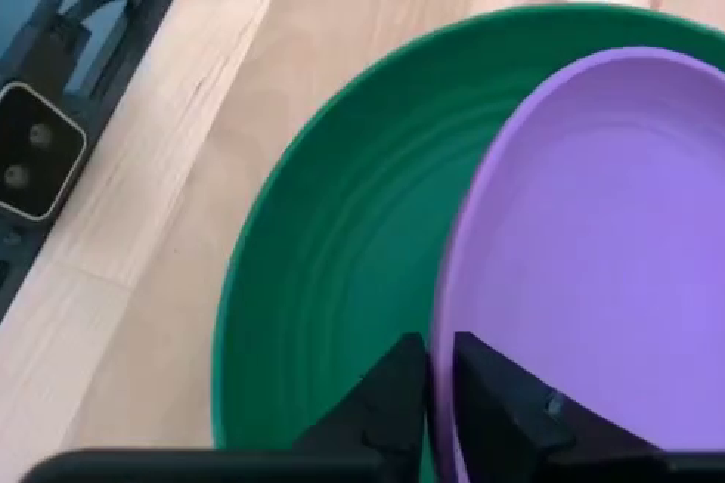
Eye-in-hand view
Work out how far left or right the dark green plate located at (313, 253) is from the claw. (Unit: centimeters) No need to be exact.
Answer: 4 cm left to line up with the dark green plate located at (313, 253).
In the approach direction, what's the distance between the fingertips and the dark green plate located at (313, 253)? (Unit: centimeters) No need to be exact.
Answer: Approximately 6 cm.
